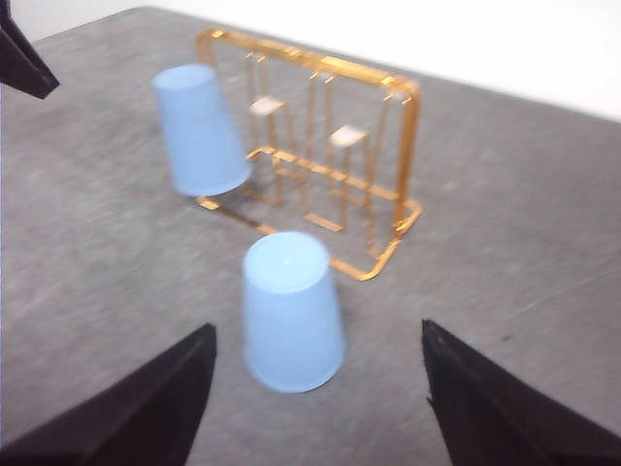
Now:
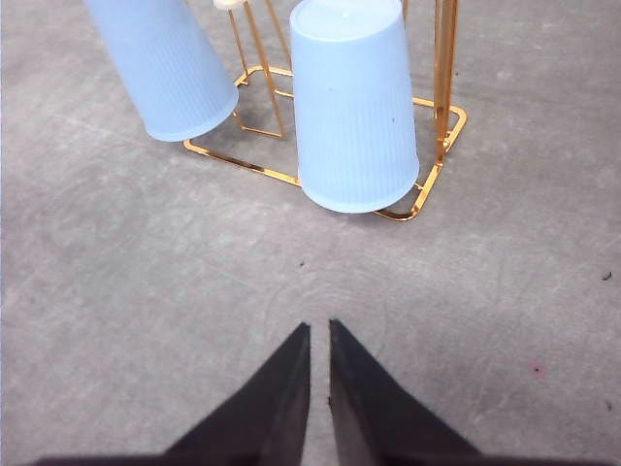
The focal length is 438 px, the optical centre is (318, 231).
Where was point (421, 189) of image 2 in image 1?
[379, 259]
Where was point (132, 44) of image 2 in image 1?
[186, 122]
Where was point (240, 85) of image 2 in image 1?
[249, 160]
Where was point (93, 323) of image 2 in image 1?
[109, 326]
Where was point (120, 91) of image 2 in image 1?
[149, 148]
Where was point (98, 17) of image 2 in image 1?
[166, 100]
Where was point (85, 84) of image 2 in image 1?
[119, 138]
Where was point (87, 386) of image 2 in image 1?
[99, 373]
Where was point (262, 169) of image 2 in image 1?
[260, 225]
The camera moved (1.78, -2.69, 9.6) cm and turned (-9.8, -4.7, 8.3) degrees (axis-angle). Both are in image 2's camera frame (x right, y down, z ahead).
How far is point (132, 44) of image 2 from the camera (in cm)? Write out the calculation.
Match in image 1: (186, 122)
Lens distortion: small
Corrected for the turn = (186, 122) rotated by (9.8, 4.7, -8.3) degrees = (198, 61)
Disparity in x = 198 - 132 = 66 px
Pixels from centre = 198 - 318 = -120 px
Depth = (focal length * move right - pixels from centre * move ahead) / disparity = (438 * 1.78 - (-120) * 9.6) / 66 = (779.64 - (-1152)) / 66 = 1931.64 / 66 = 29.3 cm
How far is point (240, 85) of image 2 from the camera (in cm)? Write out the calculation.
Match in image 1: (249, 160)
Lens distortion: small
Corrected for the turn = (249, 160) rotated by (9.8, 4.7, -8.3) degrees = (268, 90)
Disparity in x = 268 - 240 = 28 px
Pixels from centre = 268 - 318 = -50 px
Depth = (focal length * move right - pixels from centre * move ahead) / disparity = (438 * 1.78 - (-50) * 9.6) / 28 = (779.64 - (-480)) / 28 = 1259.64 / 28 = 45.0 cm
